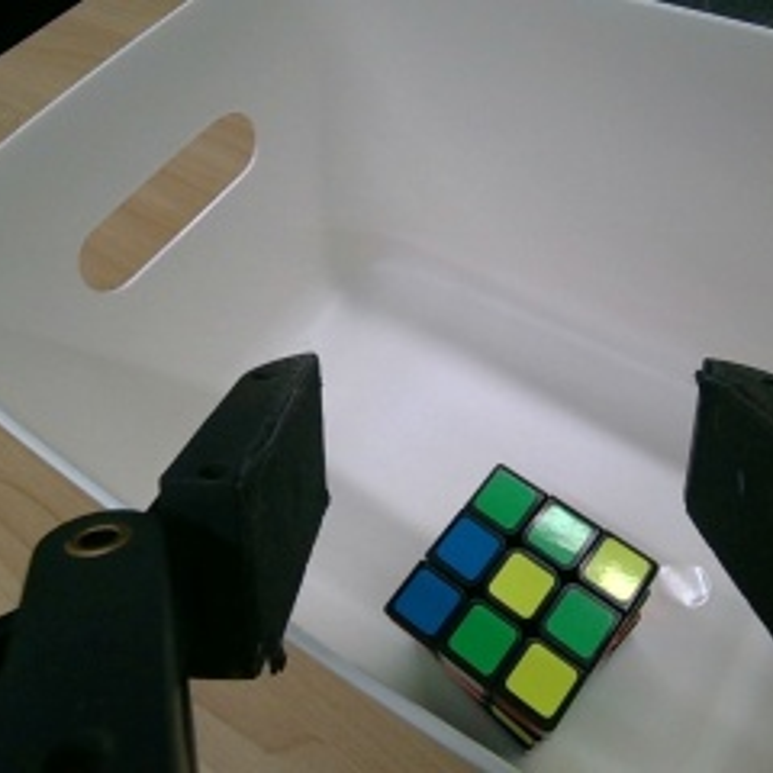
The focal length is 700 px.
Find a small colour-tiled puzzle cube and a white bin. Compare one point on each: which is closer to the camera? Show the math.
Small colour-tiled puzzle cube: at (523, 591), depth ≈ 19.6 cm
White bin: at (578, 194), depth ≈ 25.1 cm
Depths: 19.6 < 25.1
Answer: small colour-tiled puzzle cube
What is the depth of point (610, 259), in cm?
26.6
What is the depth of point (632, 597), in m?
0.19
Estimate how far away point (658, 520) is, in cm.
26.4
